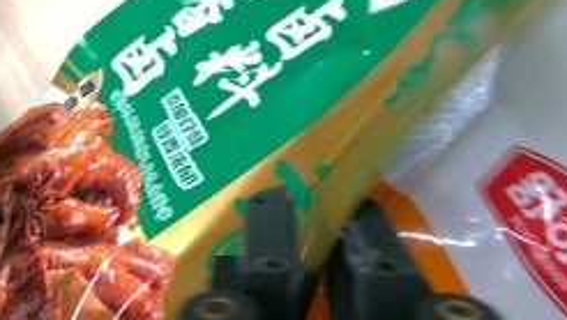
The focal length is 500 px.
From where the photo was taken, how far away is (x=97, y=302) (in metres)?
0.13

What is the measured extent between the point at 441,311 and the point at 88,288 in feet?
0.34

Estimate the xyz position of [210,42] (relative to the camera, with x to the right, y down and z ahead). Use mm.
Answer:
(-24, -38, 166)

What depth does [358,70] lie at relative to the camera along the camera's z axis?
13.1 centimetres

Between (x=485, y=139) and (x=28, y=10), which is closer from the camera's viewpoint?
(x=485, y=139)

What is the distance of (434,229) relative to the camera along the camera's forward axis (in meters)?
0.14

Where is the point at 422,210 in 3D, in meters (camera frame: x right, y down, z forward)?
(0.038, 0.014, 0.138)

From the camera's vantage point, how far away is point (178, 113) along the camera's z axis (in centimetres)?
15.5

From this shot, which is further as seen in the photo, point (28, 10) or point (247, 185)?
point (28, 10)

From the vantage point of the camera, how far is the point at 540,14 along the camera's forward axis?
0.509ft

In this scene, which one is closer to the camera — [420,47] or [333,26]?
[420,47]

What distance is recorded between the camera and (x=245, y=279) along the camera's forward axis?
73 mm

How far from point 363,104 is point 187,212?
0.178 feet

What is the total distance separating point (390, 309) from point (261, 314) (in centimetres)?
1.9

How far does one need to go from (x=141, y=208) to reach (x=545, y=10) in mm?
133

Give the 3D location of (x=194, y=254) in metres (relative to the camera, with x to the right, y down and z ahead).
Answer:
(-0.020, 0.022, 0.114)

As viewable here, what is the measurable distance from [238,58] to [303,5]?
0.085 feet

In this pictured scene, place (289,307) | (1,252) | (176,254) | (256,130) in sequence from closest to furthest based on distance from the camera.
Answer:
1. (289,307)
2. (176,254)
3. (256,130)
4. (1,252)

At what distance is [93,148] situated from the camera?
6.47 inches

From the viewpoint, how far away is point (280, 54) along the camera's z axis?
15.3cm

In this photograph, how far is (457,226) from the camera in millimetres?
138

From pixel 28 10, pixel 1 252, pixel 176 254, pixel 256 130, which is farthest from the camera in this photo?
pixel 28 10
